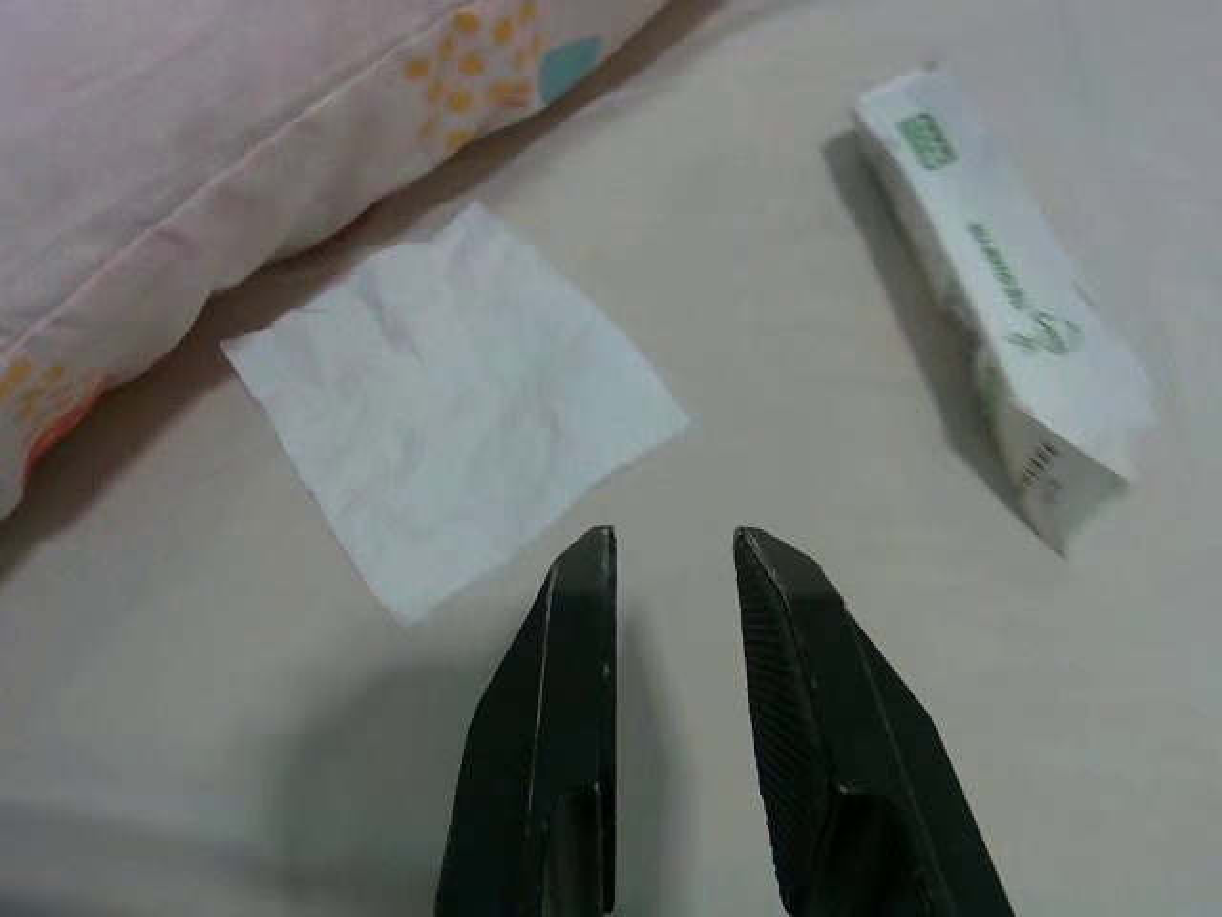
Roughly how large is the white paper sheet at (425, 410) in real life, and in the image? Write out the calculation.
Real size ≈ 9.9 cm
Endpoints: (310, 489), (586, 301)
Size in pixels = √((586 − 310)² + (489 − 301)²) = 334 px
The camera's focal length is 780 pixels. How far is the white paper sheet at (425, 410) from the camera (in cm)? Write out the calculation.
Depth = focal length × real size / size in pixels = 780 × 9.9 / 334 = 23.1 cm
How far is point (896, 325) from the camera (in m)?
0.24
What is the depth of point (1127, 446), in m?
0.19
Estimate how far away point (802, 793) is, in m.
0.07
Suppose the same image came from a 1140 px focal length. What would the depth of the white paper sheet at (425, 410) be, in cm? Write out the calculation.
Depth = focal length × real size / size in pixels = 1140 × 9.9 / 334 = 33.8 cm
